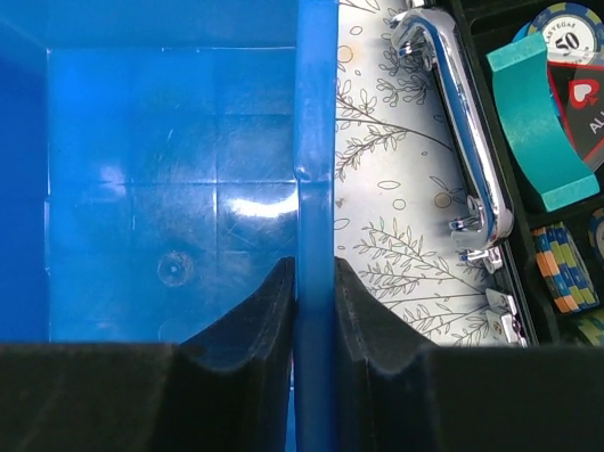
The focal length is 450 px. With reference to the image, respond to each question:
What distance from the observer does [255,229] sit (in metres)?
0.22

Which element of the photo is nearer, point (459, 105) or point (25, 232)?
point (459, 105)

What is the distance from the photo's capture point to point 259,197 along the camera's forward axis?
0.728ft

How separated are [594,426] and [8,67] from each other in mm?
243

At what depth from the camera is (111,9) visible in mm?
187

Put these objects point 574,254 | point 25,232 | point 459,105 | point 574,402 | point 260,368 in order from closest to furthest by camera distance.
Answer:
point 574,402 → point 260,368 → point 459,105 → point 574,254 → point 25,232

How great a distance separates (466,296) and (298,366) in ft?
0.47

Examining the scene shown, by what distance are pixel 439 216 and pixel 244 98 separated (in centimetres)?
11.4

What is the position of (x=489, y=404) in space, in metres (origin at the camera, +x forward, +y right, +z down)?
(0.031, 0.013, 0.012)

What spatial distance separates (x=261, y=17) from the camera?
191mm

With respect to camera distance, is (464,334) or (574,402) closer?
(574,402)

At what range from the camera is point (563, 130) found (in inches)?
8.15

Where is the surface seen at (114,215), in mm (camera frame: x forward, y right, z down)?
(226, -93, -5)

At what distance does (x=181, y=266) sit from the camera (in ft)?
0.74

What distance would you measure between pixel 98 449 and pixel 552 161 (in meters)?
0.21

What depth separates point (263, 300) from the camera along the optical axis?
0.343 ft

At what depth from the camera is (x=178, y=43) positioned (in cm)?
21.6

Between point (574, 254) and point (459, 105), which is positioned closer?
point (459, 105)

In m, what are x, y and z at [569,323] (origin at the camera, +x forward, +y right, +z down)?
(0.197, 0.120, 0.044)

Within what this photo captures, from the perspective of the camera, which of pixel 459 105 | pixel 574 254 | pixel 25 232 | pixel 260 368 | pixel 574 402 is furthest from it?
pixel 25 232

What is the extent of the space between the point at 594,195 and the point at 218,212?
0.585ft

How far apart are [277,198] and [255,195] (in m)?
0.01

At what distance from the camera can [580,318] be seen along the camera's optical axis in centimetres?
19.5
